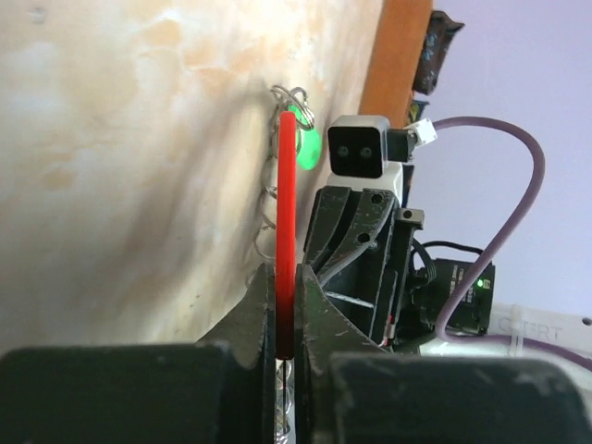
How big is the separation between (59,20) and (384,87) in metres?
0.406

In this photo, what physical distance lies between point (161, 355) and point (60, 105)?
2.47 inches

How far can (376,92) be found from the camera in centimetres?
43.9

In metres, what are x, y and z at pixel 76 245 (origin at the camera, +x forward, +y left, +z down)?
(0.088, 0.049, 0.005)

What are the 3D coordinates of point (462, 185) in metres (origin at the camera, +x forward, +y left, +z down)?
(0.758, -0.312, -0.069)

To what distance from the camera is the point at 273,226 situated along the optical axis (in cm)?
23.7

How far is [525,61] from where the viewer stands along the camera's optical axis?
2.270 ft

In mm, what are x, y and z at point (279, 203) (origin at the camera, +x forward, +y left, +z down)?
(121, 5, -6)

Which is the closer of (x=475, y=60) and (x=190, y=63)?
(x=190, y=63)

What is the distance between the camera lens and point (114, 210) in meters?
0.097

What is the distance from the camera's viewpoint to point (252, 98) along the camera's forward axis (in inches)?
6.31

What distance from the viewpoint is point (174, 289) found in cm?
13.9

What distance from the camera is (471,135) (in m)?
0.738

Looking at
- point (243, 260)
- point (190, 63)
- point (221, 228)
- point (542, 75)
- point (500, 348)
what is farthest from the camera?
point (542, 75)

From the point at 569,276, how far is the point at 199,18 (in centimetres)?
83.2

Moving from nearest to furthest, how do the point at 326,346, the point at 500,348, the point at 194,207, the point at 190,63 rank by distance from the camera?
the point at 326,346 < the point at 190,63 < the point at 194,207 < the point at 500,348

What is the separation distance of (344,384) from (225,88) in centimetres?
12.2

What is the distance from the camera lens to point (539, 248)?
0.741 m

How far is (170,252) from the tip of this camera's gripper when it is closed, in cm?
4.4

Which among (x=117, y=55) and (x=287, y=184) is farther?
(x=287, y=184)

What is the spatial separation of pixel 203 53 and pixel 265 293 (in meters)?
0.073

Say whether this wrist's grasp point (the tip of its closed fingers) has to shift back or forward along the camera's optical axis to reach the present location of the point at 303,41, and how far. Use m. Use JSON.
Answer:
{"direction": "forward", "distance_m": 0.053}

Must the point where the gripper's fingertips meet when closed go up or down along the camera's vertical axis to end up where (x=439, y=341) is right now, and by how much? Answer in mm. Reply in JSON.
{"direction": "down", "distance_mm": 84}

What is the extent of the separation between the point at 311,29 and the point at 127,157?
5.87 inches

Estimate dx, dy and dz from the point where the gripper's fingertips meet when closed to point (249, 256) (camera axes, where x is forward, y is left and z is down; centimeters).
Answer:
(6.0, 2.1, -0.1)

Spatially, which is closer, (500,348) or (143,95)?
(143,95)

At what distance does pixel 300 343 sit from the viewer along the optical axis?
0.265 ft
